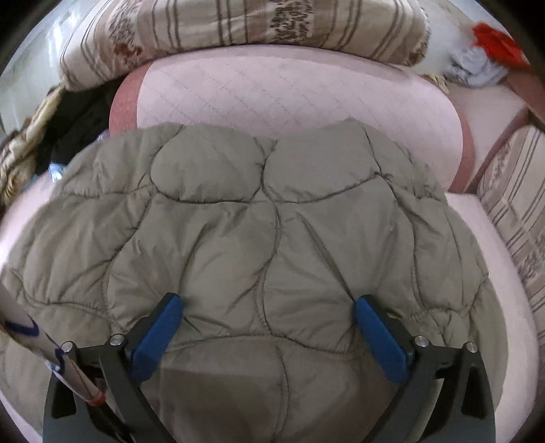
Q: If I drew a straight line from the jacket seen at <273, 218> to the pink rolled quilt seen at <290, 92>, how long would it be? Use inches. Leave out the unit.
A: 8.9
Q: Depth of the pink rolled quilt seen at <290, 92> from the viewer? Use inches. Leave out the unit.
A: 9.6
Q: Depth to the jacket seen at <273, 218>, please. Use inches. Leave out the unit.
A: 4.9
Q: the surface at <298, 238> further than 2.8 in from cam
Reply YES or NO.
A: YES
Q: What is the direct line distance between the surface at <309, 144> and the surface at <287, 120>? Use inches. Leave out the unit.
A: 5.8
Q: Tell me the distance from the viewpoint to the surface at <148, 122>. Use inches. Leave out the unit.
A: 9.7
